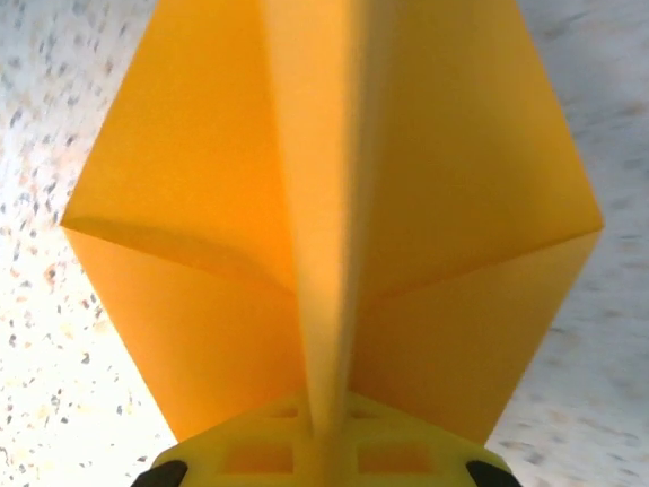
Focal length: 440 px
Query: Compute the depth of the spot at 625,180 in camera coordinates.
A. 93 millimeters B. 192 millimeters C. 400 millimeters D. 45 millimeters
Result: A. 93 millimeters
Query: Determine the distance from the paper plane located at 329,177 to the spot at 376,350.
A. 66 millimeters B. 31 millimeters
Result: B. 31 millimeters
Query: Is the spot at 78,336 or is the paper plane located at 329,177 the farther one from the camera?
A. the paper plane located at 329,177 B. the spot at 78,336
Result: B. the spot at 78,336
